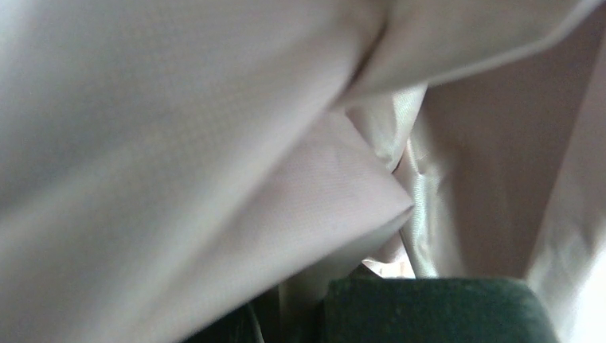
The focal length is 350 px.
Prompt: So how far away from us is the point at (465, 289) in this picture?
a: 18 mm
b: 33 mm
c: 10 mm
Response: b

Prompt: So how far away from us is the point at (485, 294) in this picture?
a: 33 mm
b: 54 mm
Response: a

Prompt: So how far away from us is the point at (370, 341) in this picture?
a: 94 mm
b: 17 mm
c: 53 mm
d: 30 mm
Response: d

Prompt: So how far away from us is the point at (422, 292) in this picture?
a: 33 mm
b: 15 mm
Response: a

Prompt: So how far away from us is the point at (502, 305) in this picture?
a: 32 mm
b: 48 mm
Response: a

Prompt: So how far away from us is the point at (381, 298) in this picture?
a: 19 mm
b: 33 mm
Response: b

Prompt: Along the viewing direction, how far away is the point at (405, 298)?
a: 18 mm
b: 33 mm
Response: b

